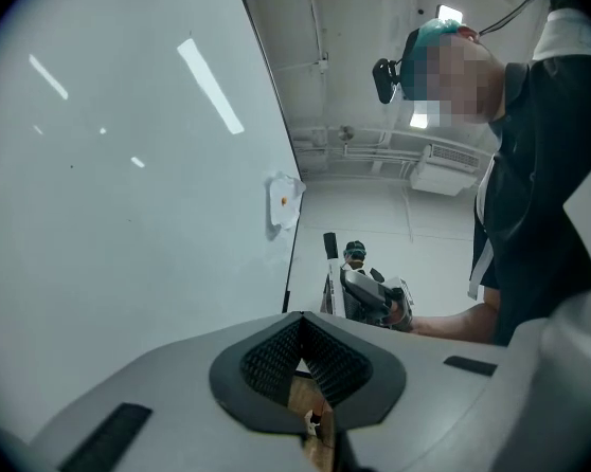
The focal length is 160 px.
Estimate the camera's range to pixel 238,264. Round it.
approximately 36 centimeters
what is distance of pixel 346,167 to the camera
Round it.
approximately 251 centimeters
Pixel 335,103 closer than 320 centimeters to the lens?
yes
Give the depth of pixel 312,143 relative to the camera. Round it.
approximately 208 centimeters
Work out how far pixel 333,128 is from the camera's viewpoint. Round it.
approximately 173 centimeters
Kindly provide the distance between pixel 194,102 and pixel 333,128. Round it.
approximately 202 centimeters
Which would the camera see as farther away: pixel 194,102 or pixel 442,233?
pixel 442,233
What is the true 3D distance from pixel 442,233 to pixel 335,103? Round it.
approximately 245 centimeters
